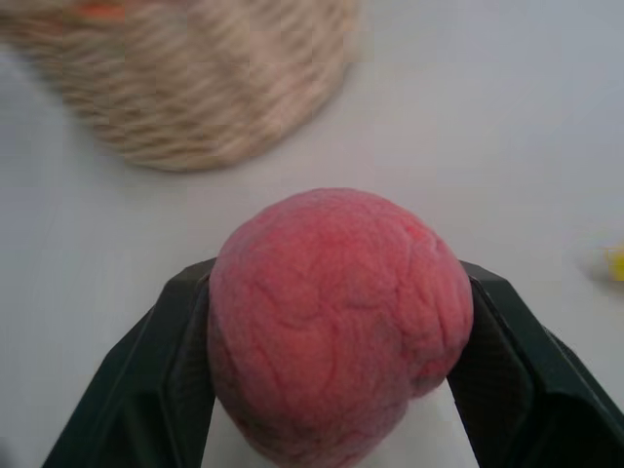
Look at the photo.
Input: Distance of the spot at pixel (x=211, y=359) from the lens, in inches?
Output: ~2.7 in
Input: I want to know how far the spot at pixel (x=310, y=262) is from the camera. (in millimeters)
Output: ~64 mm
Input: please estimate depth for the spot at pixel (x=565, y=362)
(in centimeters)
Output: ~6.0 cm
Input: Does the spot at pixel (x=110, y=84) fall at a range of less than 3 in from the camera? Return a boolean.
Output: false
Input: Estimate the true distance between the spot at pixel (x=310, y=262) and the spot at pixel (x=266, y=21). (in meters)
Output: ~0.137 m
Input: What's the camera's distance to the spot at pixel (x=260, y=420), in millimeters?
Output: ~63 mm
